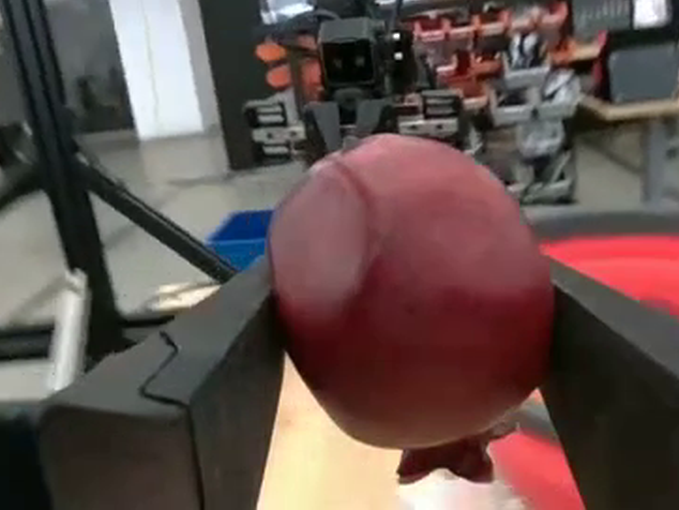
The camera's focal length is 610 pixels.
Q1. Before I do anything, I need to know how wide the dark red ball at (409, 291) is.
A) 0.8in
B) 0.5in
C) 1.5in
A1. C) 1.5in

Q2. camera to the dark red ball at (409, 291) distance pls
A) 1.6in
B) 5.9in
C) 3.1in
A2. C) 3.1in

